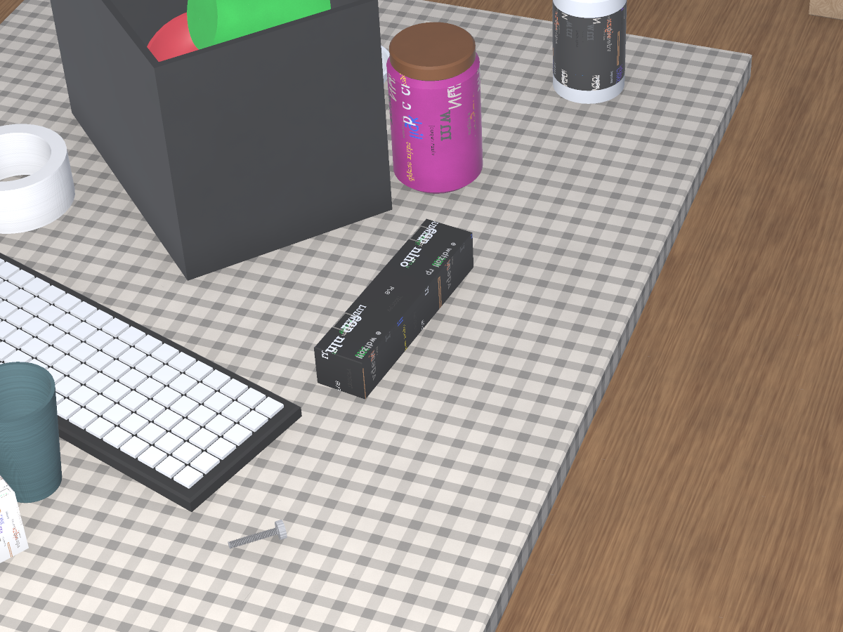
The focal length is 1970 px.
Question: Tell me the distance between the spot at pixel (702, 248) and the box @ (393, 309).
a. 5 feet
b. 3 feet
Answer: a

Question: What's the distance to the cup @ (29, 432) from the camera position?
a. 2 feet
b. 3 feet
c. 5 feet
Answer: c

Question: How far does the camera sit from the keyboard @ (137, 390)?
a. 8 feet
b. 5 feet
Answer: b

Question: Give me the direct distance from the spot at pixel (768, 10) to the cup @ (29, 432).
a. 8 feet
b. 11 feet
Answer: a

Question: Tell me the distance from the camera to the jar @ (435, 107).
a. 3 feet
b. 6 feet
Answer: b

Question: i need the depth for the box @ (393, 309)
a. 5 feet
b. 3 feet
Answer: a

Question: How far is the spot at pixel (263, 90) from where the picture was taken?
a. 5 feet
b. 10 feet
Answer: a

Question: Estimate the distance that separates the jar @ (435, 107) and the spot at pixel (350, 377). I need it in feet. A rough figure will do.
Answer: 1 foot.

